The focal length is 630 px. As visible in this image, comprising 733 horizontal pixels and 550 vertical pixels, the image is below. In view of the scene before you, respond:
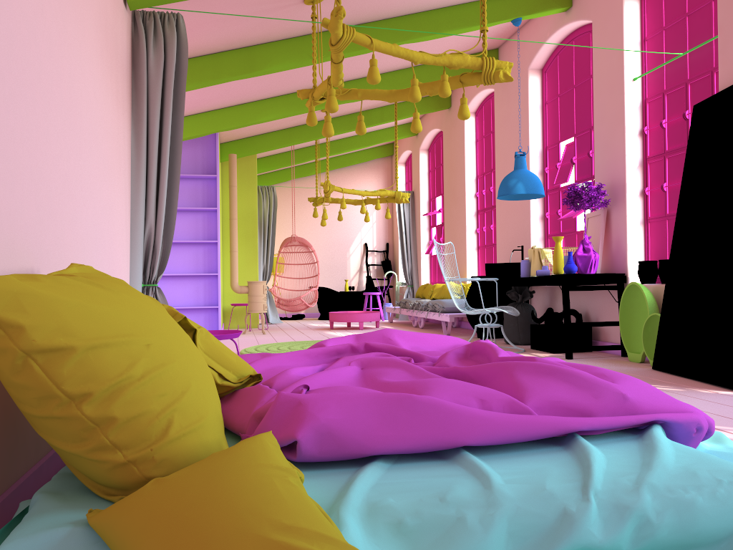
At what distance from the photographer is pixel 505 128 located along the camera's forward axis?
29.3 feet

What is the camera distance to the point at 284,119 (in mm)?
9866

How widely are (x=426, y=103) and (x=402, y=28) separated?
14.3 ft

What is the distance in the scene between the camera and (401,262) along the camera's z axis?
1334cm

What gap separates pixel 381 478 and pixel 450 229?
979 cm

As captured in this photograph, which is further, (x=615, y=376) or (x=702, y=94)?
(x=702, y=94)

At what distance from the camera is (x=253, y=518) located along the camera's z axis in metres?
1.21

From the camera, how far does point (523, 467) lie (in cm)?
176

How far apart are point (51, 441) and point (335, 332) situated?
8501mm

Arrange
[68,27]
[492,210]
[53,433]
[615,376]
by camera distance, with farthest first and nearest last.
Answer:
[492,210]
[68,27]
[615,376]
[53,433]

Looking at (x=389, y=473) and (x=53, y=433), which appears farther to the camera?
(x=389, y=473)

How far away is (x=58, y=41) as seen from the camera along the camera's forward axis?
2.63 m

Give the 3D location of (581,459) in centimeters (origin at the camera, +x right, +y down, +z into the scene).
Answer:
(61, 50, 179)

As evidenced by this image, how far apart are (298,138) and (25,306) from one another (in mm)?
9494

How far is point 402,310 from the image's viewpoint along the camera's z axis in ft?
37.3

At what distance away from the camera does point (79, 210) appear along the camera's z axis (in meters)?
2.95

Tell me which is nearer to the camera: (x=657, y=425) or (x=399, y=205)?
(x=657, y=425)

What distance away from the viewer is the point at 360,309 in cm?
1378

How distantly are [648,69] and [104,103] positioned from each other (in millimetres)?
5109

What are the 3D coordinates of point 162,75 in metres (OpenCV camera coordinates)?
(-1.47, -1.49, 4.58)

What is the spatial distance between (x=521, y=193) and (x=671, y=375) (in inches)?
105

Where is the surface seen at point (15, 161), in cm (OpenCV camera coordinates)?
(-115, -40, 209)

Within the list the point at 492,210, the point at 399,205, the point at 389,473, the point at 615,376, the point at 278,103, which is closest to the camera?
the point at 389,473
